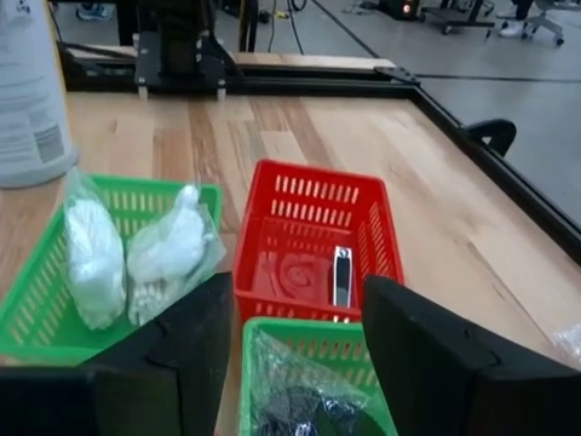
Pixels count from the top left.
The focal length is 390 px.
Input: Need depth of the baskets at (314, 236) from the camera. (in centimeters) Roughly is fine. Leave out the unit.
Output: 37
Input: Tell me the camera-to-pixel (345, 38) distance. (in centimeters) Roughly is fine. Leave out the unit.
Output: 391
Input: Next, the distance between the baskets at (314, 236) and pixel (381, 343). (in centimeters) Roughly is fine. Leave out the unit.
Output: 28
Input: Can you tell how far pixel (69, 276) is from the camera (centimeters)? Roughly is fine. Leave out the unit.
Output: 21
